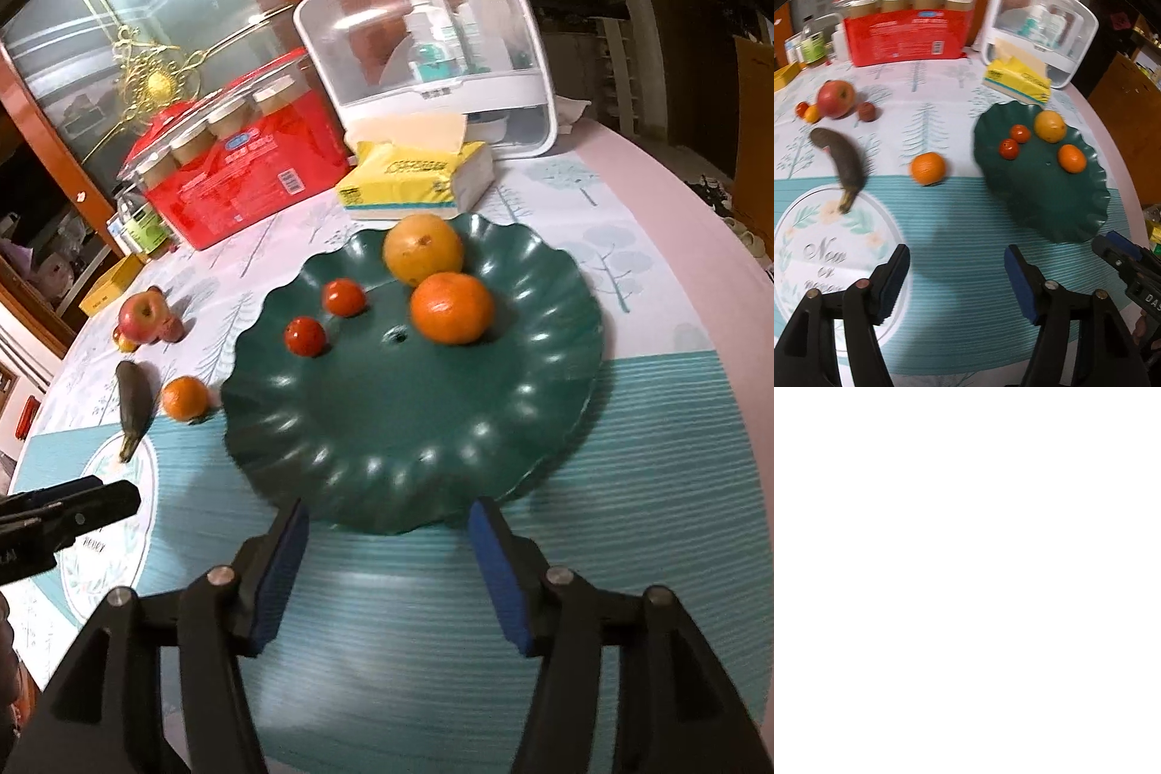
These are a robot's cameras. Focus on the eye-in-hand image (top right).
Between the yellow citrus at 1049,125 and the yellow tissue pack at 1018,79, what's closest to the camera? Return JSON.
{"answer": "yellow citrus"}
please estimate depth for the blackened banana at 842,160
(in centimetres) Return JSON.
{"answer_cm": 17.4}
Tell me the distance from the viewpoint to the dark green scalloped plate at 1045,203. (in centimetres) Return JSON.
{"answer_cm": 22.5}
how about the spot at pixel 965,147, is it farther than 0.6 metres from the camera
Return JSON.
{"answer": false}
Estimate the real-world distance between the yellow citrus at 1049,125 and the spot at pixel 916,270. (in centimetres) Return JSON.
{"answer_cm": 27.0}
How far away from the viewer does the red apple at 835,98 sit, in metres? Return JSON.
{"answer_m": 0.194}
